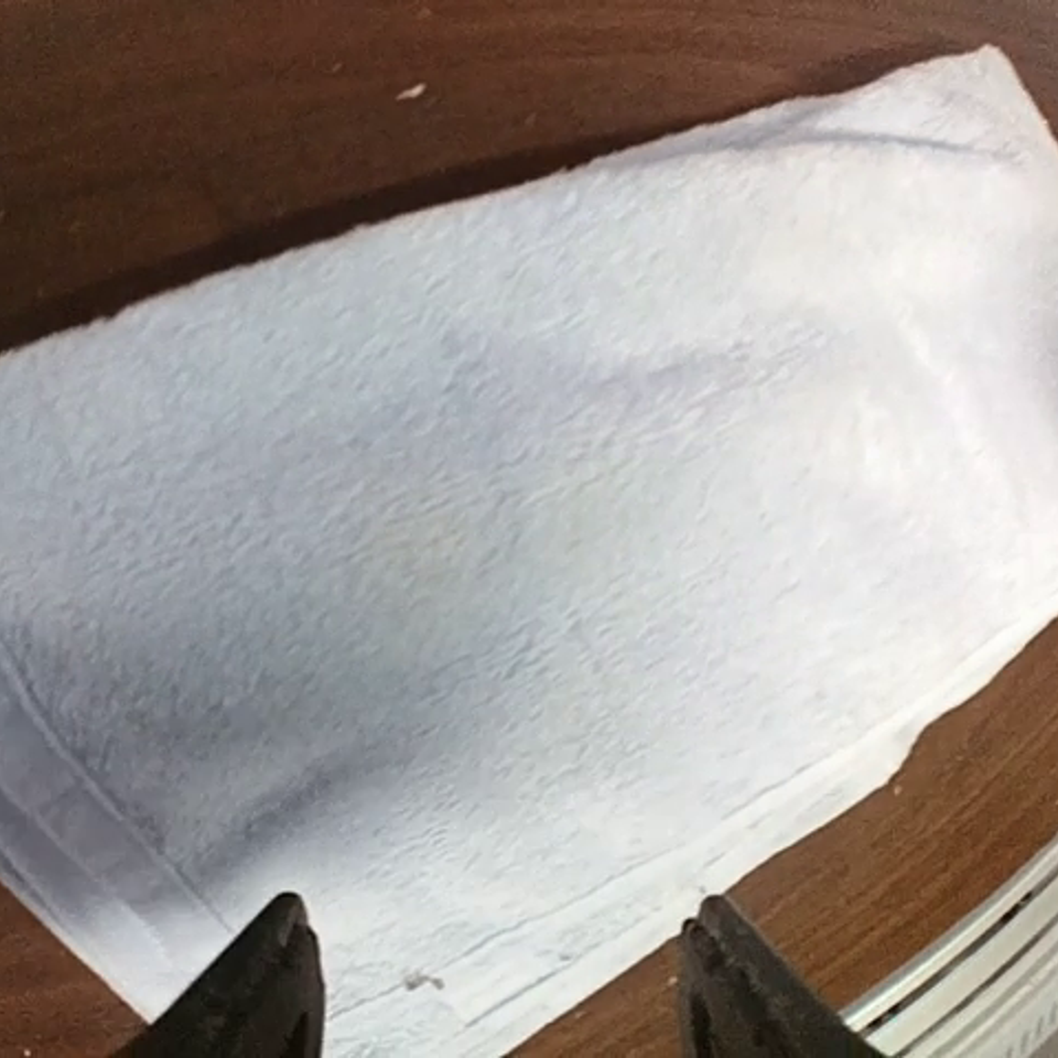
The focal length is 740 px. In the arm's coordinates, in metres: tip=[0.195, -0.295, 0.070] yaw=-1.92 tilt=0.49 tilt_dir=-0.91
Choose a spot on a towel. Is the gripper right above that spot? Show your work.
Towel: at (497, 554)
Where the gripper would land: (428, 805)
Offset right in the image ≈ 0.012 m
Offset up in the image ≈ 0.051 m
Image right, in the arm's axes = (cos(yaw), sin(yaw)) = (cos(-1.92), sin(-1.92)) = (-0.342, -0.940)
Image up, in the arm's axes = (-sin(yaw), cos(yaw)) = (0.940, -0.342)
Move = offset right × image right + offset up × image up = 0.012 × (-0.342, -0.940) + 0.051 × (0.940, -0.342) = (0.044, -0.029) m
Target = tip + move = (0.195, -0.295) + (0.044, -0.029) = (0.239, -0.324) m
Distance to move = √(0.044² + (-0.029)²) = 0.053 m
Lined up (within 0.02 m)? 0.053 ≥ 0.02, so no
